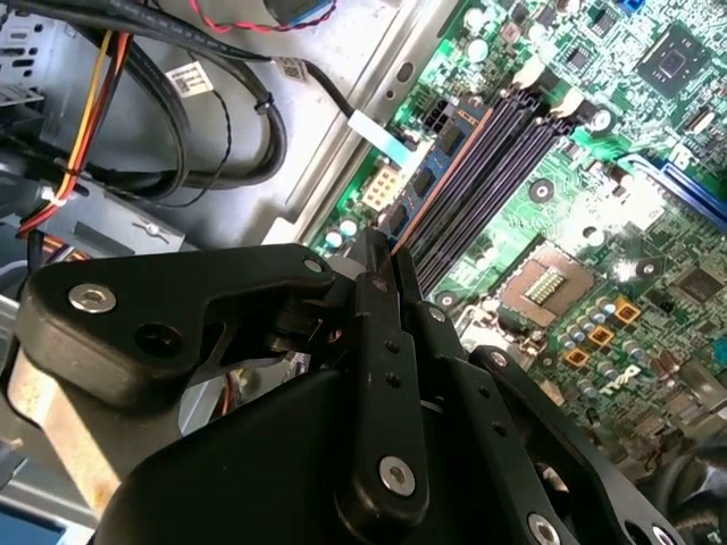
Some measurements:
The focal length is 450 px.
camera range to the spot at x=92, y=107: 16 cm
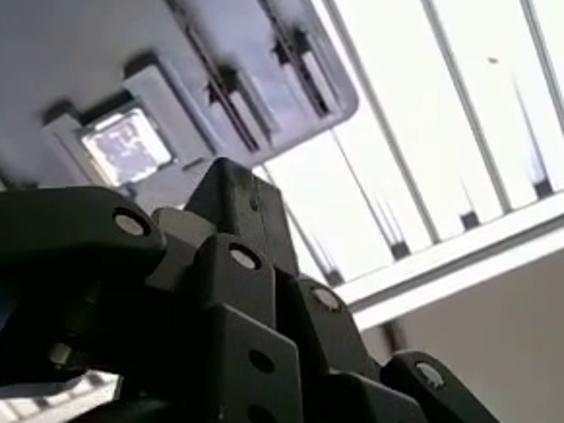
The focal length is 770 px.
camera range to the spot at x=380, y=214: 41 cm
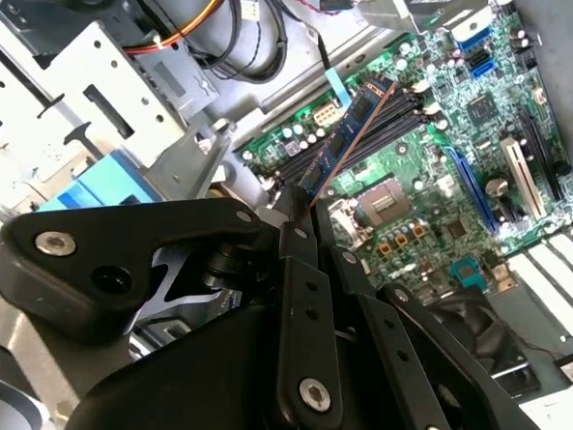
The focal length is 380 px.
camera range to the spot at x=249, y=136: 35 cm
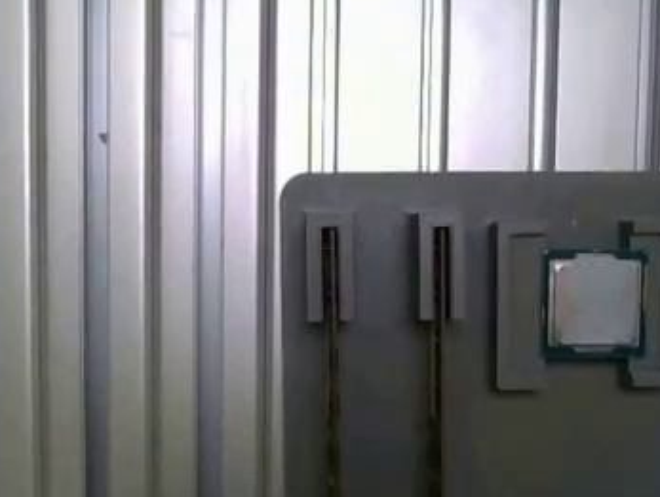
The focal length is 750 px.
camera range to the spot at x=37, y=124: 27 cm
